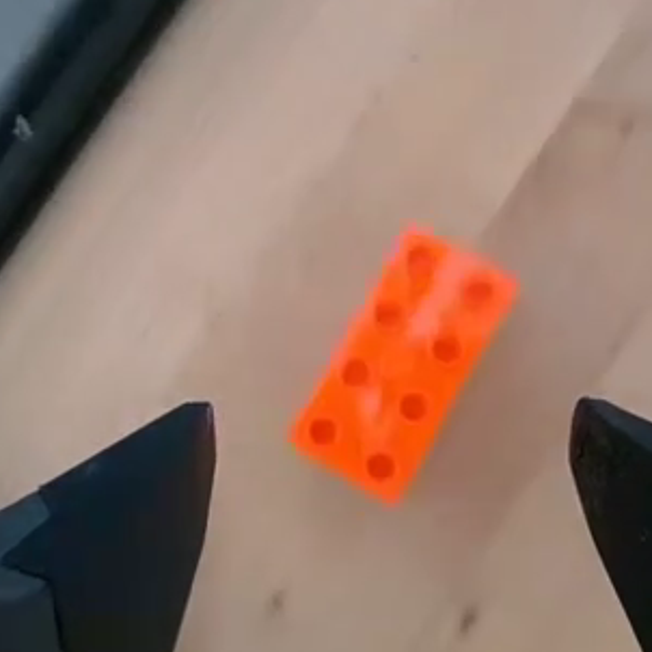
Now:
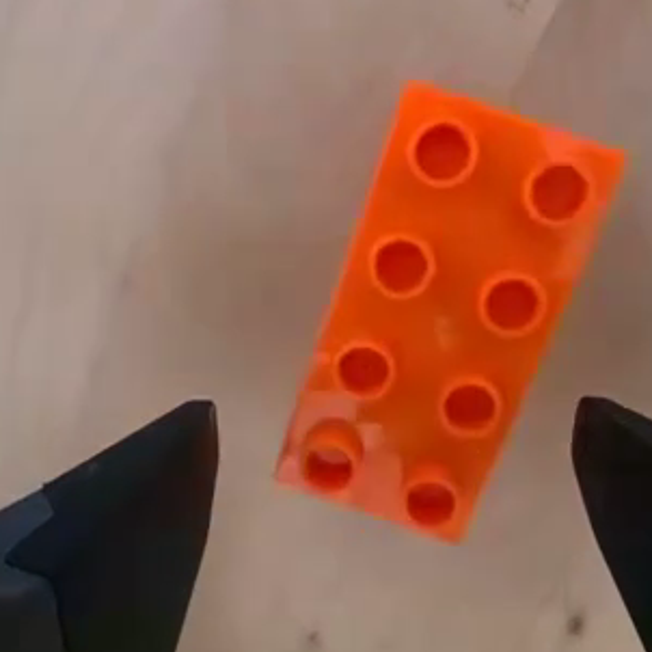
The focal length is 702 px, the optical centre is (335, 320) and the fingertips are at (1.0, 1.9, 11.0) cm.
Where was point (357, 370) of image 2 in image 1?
[352, 372]
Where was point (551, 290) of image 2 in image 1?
[468, 345]
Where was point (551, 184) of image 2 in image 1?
[475, 290]
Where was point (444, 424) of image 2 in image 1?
[397, 414]
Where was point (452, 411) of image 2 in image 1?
[403, 407]
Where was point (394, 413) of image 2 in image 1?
[368, 403]
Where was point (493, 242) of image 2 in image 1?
[440, 315]
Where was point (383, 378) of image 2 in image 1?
[365, 380]
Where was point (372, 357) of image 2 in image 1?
[362, 366]
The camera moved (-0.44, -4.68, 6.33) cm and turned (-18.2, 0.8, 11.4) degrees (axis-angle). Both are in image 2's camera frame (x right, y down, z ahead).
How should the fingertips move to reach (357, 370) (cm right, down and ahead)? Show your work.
In image 1: (352, 372)
Lens distortion: small
Corrected for the turn = (352, 372) rotated by (18.2, -0.8, -11.4) degrees = (330, 143)
Disparity in y = 143 − 370 = -227 px
Pixels from centre = 143 − 320 = -177 px
Depth = (focal length × move down − pixels from centre × move ahead) ÷ disparity = (702 × (-4.68) − (-177) × 6.33) ÷ (-227) = (-3285.36 − (-1120.41)) ÷ (-227) = -2164.95 ÷ (-227) = 9.5 cm
Right of the camera = (x − centre x) × depth ÷ focal length = (357 − 335) × 9.5 ÷ 702 = 0.3 cm
Down from the camera = (y − centre y) × depth ÷ focal length = (370 − 320) × 9.5 ÷ 702 = 0.7 cm
Offset = (right, down, depth) − fingertips = (0.3, 0.7, 9.5) − (1.0, 1.9, 11.0) = (-0.7, -1.2, -1.5) cm
Between the fingers? maybe
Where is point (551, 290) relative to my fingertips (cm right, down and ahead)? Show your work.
In image 1: (468, 345)
Lens distortion: small
Corrected for the turn = (468, 345) rotated by (18.2, -0.8, -11.4) degrees = (443, 91)
Disparity in y = 91 − 290 = -199 px
Pixels from centre = 91 − 320 = -229 px
Depth = (focal length × move down − pixels from centre × move ahead) ÷ disparity = (702 × (-4.68) − (-229) × 6.33) ÷ (-199) = (-3285.36 − (-1449.57)) ÷ (-199) = -1835.79 ÷ (-199) = 9.2 cm
Right of the camera = (x − centre x) × depth ÷ focal length = (551 − 335) × 9.2 ÷ 702 = 2.8 cm
Down from the camera = (y − centre y) × depth ÷ focal length = (290 − 320) × 9.2 ÷ 702 = -0.4 cm
Offset = (right, down, depth) − fingertips = (2.8, -0.4, 9.2) − (1.0, 1.9, 11.0) = (1.8, -2.3, -1.8) cm
Between the fingers? no
